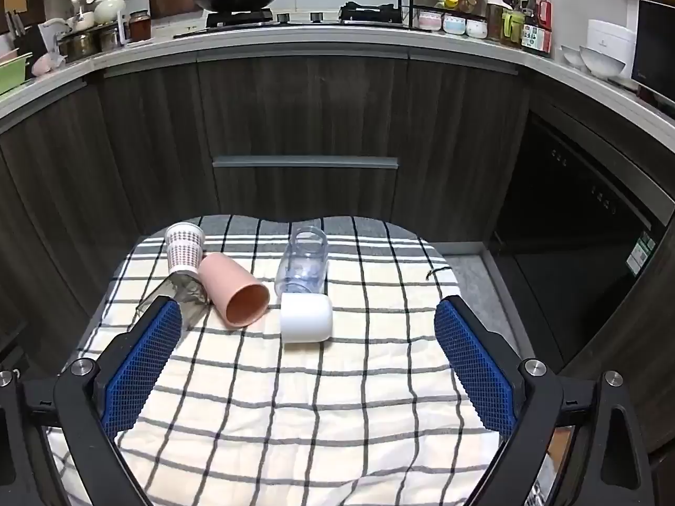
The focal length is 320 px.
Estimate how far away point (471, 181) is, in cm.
99.5
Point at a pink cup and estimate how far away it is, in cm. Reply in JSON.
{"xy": [235, 290], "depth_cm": 40.8}
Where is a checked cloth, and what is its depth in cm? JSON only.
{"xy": [302, 399], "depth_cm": 34.9}
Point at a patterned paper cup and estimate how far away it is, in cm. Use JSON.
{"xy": [184, 250], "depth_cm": 49.4}
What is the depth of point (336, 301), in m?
0.479
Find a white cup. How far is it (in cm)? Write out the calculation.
Pixel: (306, 318)
Opposite edges: (279, 318), (332, 318)
Apparent size = 332 - 279 = 53 px
Physical size ≈ 6.7 cm
Depth = focal length · physical size / apparent size = 320 · 6.7 / 53 = 40.5 cm
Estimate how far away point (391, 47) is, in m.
0.778
